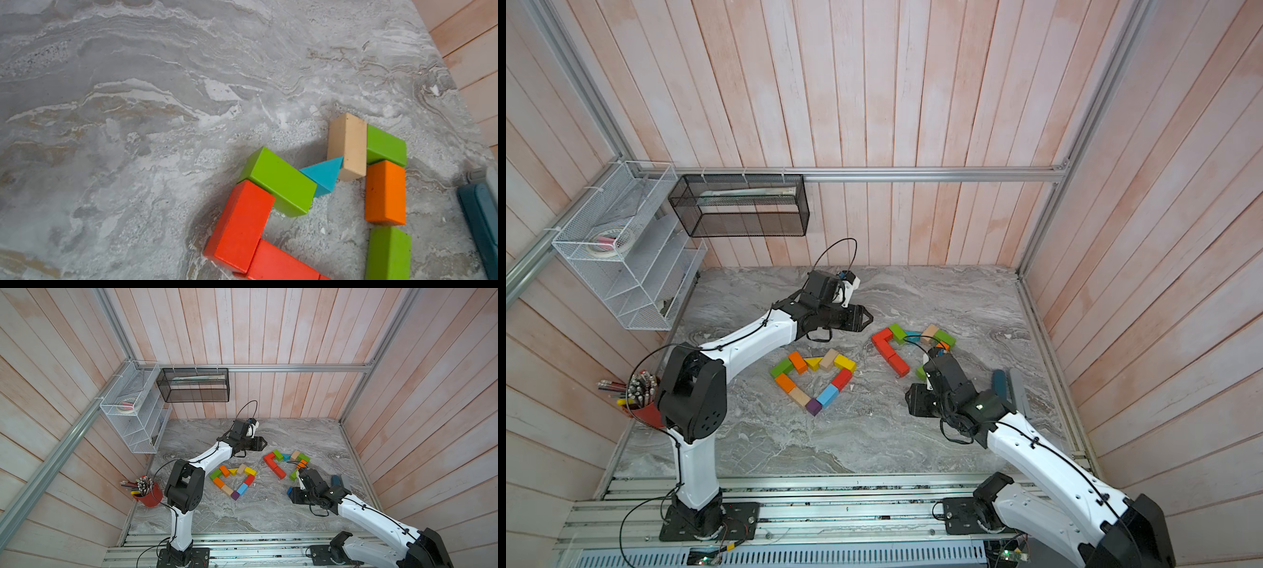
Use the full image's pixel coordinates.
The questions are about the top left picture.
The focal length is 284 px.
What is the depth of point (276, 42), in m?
0.317
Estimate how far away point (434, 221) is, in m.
0.362
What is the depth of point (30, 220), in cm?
17.8
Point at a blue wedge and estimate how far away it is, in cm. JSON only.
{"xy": [323, 173], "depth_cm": 26.4}
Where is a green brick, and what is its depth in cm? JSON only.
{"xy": [279, 179], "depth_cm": 23.7}
